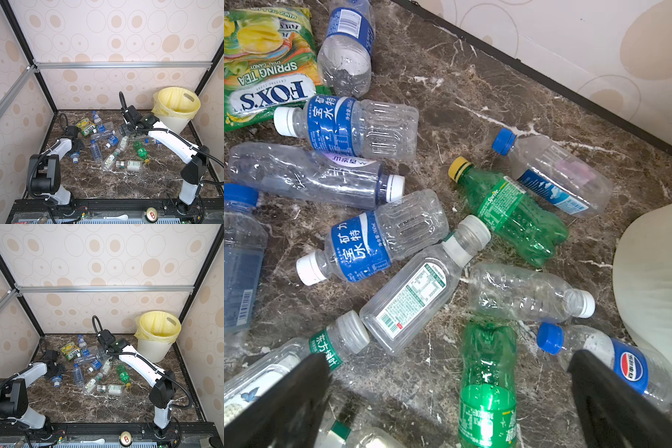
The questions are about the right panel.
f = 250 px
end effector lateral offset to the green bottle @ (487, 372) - 0.041 m right
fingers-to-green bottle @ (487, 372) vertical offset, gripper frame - 0.159 m down
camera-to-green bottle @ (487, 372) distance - 0.258 m
